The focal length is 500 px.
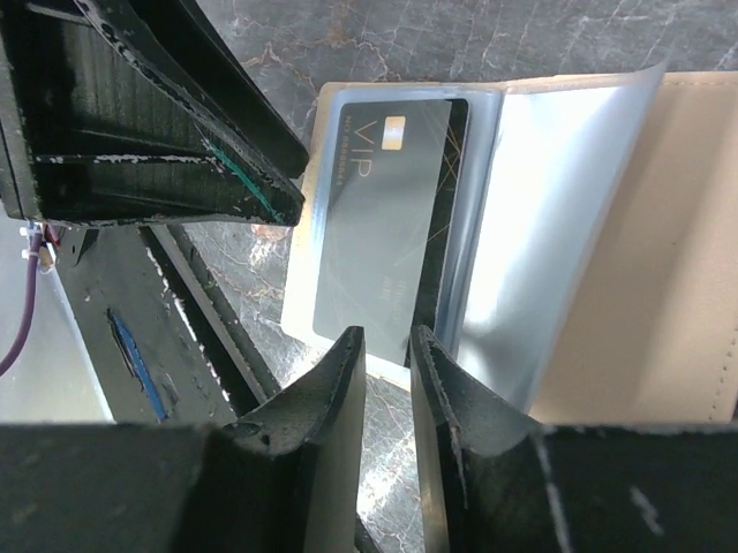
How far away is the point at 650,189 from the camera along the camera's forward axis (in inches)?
4.81

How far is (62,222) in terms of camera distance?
158mm

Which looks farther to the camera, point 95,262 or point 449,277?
point 95,262

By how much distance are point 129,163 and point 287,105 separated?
0.280 ft

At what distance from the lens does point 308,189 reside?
20.5 centimetres

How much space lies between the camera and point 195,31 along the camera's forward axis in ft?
0.55

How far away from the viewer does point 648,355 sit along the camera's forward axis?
0.400 feet

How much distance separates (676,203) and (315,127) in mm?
141

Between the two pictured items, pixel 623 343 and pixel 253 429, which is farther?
pixel 623 343

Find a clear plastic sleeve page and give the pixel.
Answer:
(556, 220)

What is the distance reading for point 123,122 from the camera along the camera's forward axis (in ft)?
0.49

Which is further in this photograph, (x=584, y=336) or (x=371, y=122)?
(x=371, y=122)

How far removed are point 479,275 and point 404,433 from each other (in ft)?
0.22

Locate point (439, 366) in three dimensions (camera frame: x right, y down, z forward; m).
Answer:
(0.015, 0.019, 0.105)

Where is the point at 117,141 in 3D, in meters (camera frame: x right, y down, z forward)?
(-0.075, -0.041, 0.152)

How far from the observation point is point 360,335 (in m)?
0.14

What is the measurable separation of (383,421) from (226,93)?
132 millimetres

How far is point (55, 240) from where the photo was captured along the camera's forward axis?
415 millimetres
